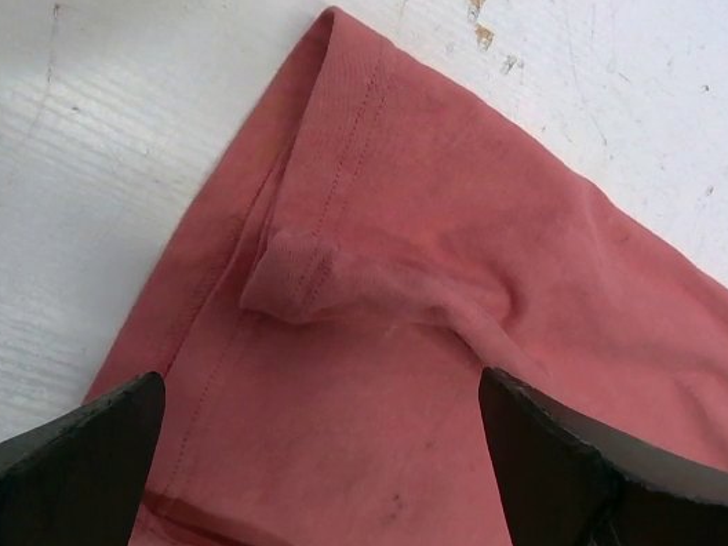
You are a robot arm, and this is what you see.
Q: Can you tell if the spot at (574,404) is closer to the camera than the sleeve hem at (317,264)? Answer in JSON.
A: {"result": false}
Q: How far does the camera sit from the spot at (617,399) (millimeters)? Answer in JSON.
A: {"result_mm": 242}
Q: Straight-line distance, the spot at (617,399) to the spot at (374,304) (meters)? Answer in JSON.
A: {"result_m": 0.131}
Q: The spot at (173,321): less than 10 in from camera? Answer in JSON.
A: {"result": true}
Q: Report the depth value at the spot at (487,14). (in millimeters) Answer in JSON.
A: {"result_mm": 203}
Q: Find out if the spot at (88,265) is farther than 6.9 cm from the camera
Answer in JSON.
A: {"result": true}
